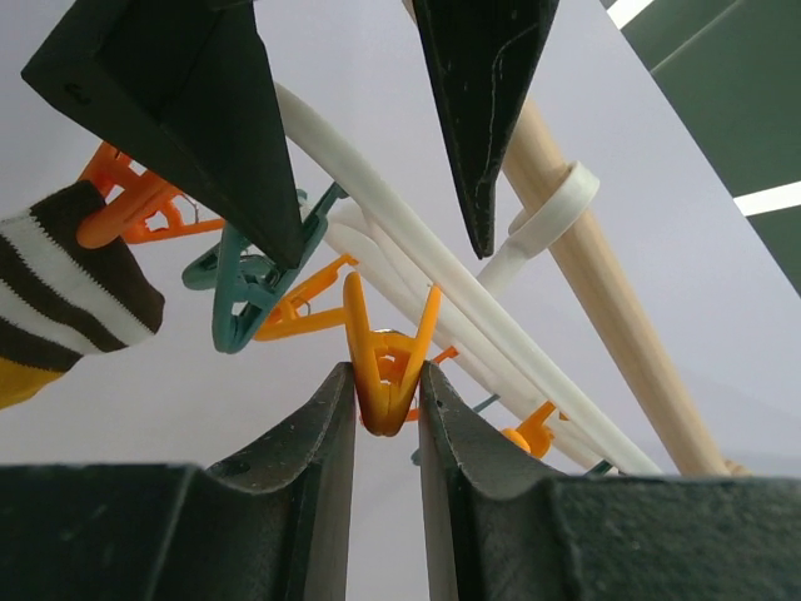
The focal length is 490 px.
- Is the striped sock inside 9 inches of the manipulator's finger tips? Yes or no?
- yes
